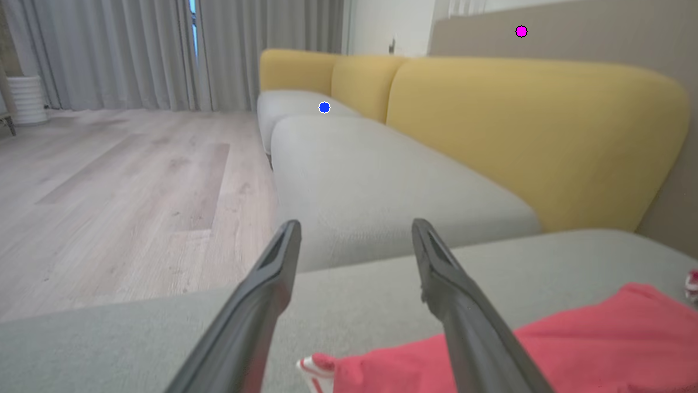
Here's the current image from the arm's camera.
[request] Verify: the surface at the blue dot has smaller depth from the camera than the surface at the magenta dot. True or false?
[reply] false
